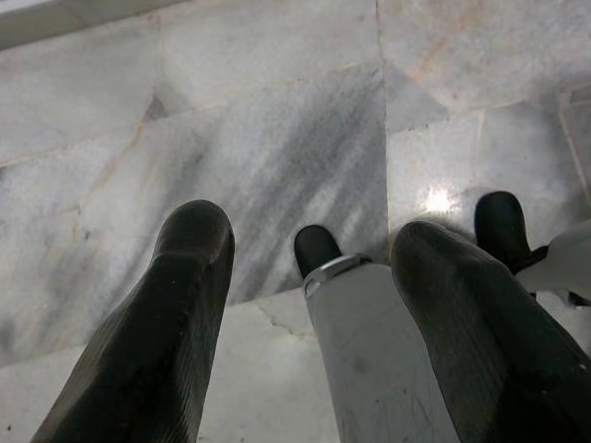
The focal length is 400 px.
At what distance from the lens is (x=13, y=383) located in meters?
0.651

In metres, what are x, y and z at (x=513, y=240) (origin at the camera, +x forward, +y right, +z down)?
(0.598, 0.326, 0.028)

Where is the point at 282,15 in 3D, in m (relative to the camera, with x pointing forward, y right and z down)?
(0.640, -0.021, -0.335)

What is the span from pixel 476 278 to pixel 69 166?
0.714 m

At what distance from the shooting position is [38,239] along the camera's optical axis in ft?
2.144

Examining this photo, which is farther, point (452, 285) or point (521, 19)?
point (521, 19)

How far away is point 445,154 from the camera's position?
25.11 inches

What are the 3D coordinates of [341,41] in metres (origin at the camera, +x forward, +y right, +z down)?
(0.640, 0.075, -0.291)

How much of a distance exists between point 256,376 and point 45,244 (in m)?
0.409

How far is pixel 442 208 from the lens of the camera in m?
0.637

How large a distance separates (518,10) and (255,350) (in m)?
0.692

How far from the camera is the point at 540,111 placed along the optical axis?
63.5 cm

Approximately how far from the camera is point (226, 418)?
64.5cm

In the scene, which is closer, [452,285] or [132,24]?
[452,285]

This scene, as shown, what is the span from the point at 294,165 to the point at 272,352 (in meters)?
0.304

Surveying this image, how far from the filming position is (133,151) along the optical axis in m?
0.649

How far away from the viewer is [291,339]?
64.3 cm

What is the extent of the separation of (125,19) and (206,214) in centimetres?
68.9

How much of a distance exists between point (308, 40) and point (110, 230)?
0.447 m

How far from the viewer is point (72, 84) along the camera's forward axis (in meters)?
0.648
